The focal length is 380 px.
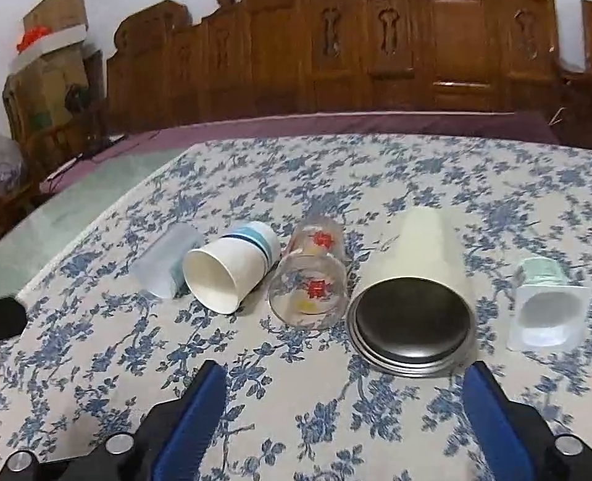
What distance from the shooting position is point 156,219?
58.3cm

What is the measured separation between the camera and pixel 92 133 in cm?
179.1

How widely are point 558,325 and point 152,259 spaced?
1.281 ft

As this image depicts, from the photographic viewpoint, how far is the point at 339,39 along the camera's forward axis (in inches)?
50.39

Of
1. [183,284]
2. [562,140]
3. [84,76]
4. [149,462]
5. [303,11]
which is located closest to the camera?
[149,462]

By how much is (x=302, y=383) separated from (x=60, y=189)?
1482mm

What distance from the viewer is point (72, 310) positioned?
42.3cm

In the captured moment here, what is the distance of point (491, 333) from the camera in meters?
0.277

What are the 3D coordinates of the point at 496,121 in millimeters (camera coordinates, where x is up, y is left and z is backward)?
(381, -605, -1022)

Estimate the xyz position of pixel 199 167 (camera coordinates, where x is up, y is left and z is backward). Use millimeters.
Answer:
(148, 195, -739)

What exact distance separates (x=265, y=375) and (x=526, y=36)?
132.9 centimetres

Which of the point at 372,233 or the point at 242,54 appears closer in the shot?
the point at 372,233

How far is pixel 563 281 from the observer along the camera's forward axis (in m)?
0.242

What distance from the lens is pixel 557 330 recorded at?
0.242 metres

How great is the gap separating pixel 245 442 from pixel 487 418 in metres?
0.205

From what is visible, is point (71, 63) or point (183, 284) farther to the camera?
point (71, 63)

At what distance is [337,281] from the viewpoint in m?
0.327

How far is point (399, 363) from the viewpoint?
26.9 centimetres

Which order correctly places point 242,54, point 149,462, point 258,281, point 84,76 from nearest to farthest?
point 149,462 → point 258,281 → point 242,54 → point 84,76

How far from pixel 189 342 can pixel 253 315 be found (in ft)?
0.219

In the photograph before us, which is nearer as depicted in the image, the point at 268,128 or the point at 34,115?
the point at 268,128

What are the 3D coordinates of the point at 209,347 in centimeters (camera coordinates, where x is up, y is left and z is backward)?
(-9.5, 8.0, -33.2)

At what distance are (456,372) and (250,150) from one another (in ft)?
2.105
